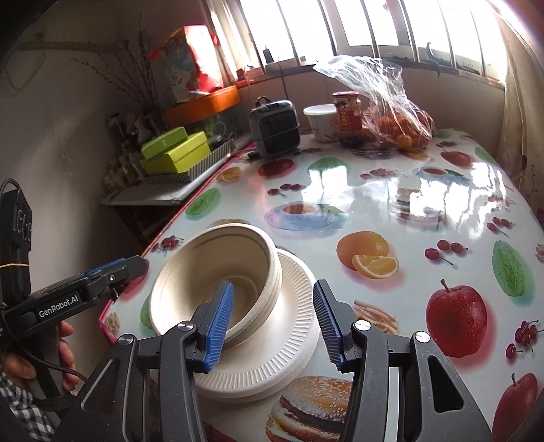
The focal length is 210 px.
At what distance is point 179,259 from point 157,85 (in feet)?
3.137

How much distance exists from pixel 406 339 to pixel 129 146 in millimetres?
1172

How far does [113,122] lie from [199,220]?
96.8 cm

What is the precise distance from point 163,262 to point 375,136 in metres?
0.526

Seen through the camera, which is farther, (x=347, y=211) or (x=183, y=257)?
(x=347, y=211)

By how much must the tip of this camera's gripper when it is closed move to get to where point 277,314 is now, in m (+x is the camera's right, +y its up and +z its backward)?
(0.005, -0.045, -0.063)

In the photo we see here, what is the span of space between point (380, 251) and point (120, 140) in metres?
1.206

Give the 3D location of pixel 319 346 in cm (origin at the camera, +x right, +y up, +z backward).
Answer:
(4.4, -10.7, -16.9)

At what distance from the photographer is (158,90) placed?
0.707 m

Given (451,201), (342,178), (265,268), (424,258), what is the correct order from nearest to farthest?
1. (265,268)
2. (424,258)
3. (451,201)
4. (342,178)

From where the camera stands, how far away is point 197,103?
59.6cm

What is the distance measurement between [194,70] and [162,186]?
1.430 feet

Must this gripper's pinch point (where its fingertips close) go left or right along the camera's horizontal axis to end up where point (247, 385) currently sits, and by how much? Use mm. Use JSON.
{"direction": "left", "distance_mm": 20}

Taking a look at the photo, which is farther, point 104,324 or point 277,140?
point 277,140

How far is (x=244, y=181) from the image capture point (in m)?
0.449

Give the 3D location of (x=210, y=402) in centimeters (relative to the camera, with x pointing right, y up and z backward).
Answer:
(-5.9, -16.6, -14.6)

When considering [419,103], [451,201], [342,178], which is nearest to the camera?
[451,201]

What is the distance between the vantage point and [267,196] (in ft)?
1.240

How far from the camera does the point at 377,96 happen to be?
38.4cm

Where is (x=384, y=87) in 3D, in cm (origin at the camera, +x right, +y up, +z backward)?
(28.3, 36.2, -37.9)

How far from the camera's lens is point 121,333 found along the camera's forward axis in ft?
0.752

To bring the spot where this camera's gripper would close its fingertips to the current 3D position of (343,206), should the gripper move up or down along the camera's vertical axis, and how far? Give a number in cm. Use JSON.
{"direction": "up", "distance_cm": 7.4}

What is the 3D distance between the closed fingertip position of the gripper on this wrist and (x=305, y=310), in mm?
63

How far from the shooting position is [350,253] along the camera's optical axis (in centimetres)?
23.6

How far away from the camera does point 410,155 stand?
366mm

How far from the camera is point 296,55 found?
54.1 cm
